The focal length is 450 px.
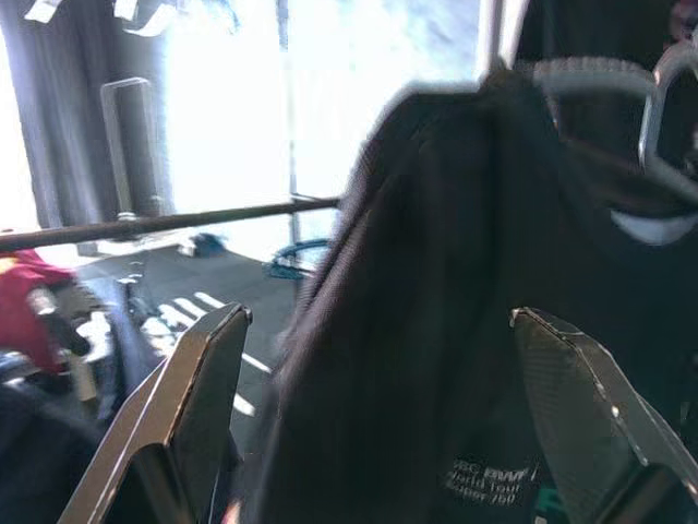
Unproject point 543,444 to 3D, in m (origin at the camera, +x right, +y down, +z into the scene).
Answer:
(0.041, 0.040, 0.094)

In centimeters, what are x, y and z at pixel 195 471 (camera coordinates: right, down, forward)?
(-2.6, 3.6, 7.4)

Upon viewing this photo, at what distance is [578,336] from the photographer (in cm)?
8.7

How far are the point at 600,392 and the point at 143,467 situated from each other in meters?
0.075

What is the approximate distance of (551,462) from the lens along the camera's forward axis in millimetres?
91

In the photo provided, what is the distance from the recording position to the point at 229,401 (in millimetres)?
93

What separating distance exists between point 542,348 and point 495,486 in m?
0.152

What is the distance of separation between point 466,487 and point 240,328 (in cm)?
16.3

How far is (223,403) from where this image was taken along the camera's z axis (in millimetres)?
88

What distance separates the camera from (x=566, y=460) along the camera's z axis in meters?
0.085

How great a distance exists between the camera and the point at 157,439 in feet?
0.216

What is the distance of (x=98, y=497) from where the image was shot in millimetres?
64

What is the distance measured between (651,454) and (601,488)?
1.2cm

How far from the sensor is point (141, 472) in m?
0.065

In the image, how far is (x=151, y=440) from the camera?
66 millimetres

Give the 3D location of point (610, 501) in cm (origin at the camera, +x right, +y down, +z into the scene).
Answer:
(4.1, 3.9, 7.1)
